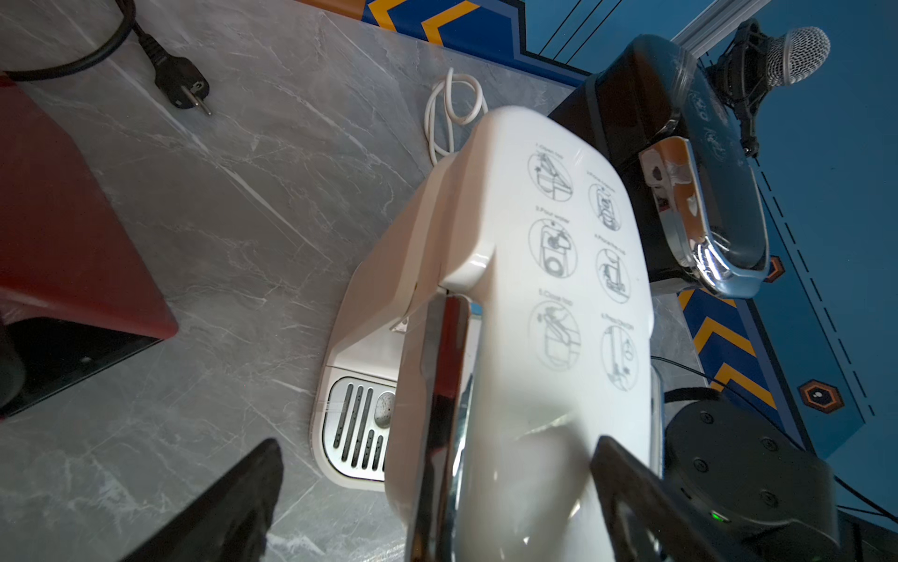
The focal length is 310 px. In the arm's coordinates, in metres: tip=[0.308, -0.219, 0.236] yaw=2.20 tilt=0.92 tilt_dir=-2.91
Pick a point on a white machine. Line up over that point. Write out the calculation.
White machine: at (488, 358)
Spot straight below the gripper: (439, 453)
Gap right in the image: about 0.010 m
Gap up in the image: about 0.026 m
Image right, in the arm's axes = (cos(yaw), sin(yaw)) = (cos(2.20), sin(2.20)) = (-0.589, 0.808)
Image up, in the arm's axes = (-sin(yaw), cos(yaw)) = (-0.808, -0.589)
Move = gap right * image right + gap up * image up = 0.010 * (-0.589, 0.808) + 0.026 * (-0.808, -0.589) = (-0.027, -0.007) m
Target = tip + move = (0.308, -0.219) + (-0.027, -0.007) = (0.281, -0.226) m
Distance to move = sqrt((-0.027)^2 + (-0.007)^2) = 0.028 m
Lined up before moving (within 0.02 m)? 0.028 >= 0.02, so no
